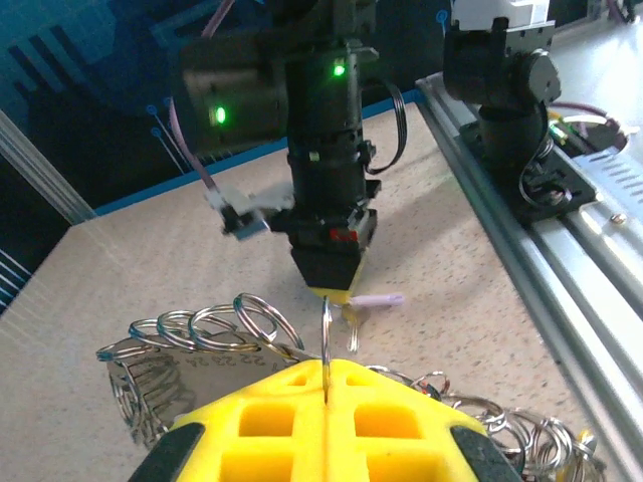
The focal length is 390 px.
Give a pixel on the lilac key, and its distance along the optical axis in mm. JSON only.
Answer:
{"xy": [380, 300], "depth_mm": 354}

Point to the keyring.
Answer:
(325, 327)

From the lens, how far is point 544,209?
348mm

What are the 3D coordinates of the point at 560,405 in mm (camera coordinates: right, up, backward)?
(148, -102, -240)

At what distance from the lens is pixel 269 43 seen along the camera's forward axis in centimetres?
22.5

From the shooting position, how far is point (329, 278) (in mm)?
313

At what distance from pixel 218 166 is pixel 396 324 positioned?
540 mm

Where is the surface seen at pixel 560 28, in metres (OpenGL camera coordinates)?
(0.381, 0.338, -0.618)

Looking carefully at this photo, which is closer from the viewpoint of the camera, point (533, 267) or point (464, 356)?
point (464, 356)

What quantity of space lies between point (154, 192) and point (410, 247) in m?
0.58

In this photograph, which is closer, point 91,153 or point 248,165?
point 248,165

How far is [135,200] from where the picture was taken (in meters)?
0.79

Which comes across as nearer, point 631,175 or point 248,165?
point 631,175

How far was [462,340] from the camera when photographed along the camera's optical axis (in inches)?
11.66

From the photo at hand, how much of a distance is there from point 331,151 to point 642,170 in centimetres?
30.2

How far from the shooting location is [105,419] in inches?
14.57

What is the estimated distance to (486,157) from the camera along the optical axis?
0.42m

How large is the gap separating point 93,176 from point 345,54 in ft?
2.40

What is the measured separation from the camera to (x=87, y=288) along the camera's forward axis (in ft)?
1.88
